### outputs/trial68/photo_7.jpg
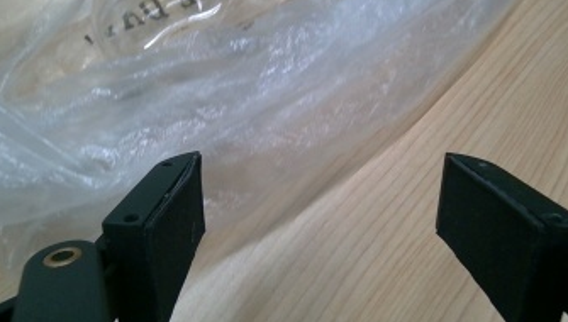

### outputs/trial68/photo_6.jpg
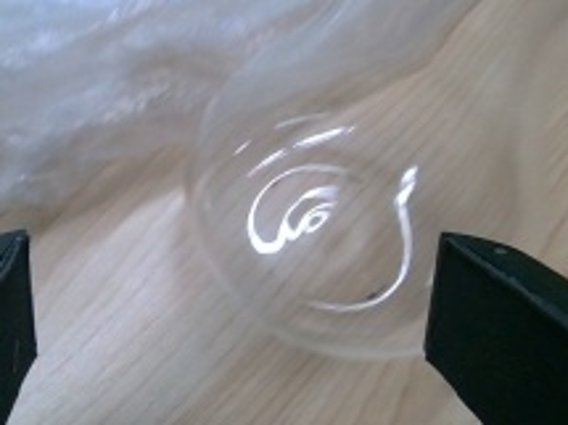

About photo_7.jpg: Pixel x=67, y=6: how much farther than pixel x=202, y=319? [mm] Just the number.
68
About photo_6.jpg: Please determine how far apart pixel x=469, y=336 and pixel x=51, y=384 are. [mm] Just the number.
107
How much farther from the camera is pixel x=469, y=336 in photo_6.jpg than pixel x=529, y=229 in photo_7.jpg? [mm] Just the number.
22
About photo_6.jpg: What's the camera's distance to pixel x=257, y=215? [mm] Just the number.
183
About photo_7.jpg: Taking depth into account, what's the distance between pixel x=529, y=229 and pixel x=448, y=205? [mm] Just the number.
29
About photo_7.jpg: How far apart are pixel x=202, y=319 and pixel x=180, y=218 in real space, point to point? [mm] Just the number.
84
